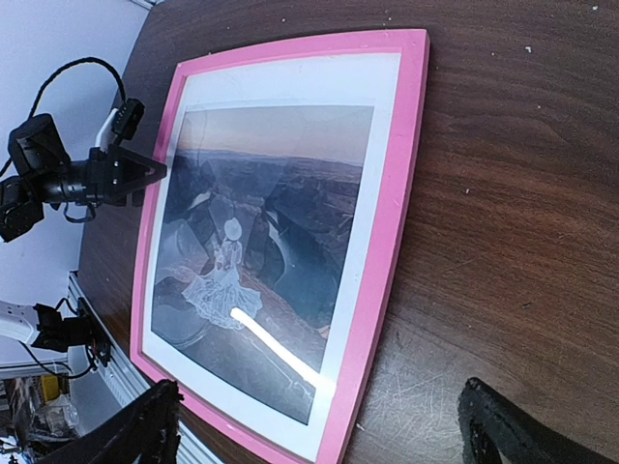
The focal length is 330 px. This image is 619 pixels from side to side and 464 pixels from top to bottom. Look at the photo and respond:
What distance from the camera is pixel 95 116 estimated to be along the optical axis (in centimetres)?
63.5

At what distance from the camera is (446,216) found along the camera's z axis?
237 millimetres

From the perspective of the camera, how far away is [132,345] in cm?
45.5

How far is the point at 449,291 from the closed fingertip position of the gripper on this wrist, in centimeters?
17.2

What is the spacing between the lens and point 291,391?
0.966 ft

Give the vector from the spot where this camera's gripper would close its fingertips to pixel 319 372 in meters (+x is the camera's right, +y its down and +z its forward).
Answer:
(0.003, 0.075, 0.187)

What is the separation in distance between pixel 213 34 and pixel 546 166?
1.539ft

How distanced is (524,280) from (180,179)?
1.327 ft

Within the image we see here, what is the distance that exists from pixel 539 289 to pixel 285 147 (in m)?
0.258

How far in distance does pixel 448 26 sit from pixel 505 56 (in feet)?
0.199

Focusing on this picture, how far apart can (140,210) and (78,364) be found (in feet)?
1.776

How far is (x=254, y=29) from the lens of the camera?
0.371 metres

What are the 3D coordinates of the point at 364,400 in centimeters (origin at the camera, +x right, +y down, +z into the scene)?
(4.4, 14.9, 25.9)

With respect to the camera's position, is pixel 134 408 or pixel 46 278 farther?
pixel 46 278

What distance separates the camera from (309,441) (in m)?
0.280

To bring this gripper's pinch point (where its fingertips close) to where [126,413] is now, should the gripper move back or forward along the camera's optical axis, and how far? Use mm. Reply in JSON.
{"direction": "back", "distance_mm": 24}

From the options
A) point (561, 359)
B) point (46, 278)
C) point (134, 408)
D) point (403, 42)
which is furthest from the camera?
point (46, 278)

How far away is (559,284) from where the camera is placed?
0.186 m

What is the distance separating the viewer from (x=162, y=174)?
14.37 inches

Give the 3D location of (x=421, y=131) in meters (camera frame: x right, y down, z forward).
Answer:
(0.087, -0.080, 0.251)

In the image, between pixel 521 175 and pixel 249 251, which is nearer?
pixel 521 175

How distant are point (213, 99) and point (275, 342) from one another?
0.306 metres

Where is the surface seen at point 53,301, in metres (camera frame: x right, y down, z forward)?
(-0.697, 0.190, 0.670)

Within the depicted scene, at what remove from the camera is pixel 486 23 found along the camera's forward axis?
0.219 meters

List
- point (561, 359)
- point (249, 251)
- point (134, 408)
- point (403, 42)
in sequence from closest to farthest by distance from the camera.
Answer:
point (134, 408)
point (561, 359)
point (403, 42)
point (249, 251)

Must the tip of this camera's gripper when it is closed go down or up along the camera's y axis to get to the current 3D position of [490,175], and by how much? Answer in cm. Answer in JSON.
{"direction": "up", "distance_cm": 9.5}

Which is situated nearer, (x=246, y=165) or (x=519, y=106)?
(x=519, y=106)
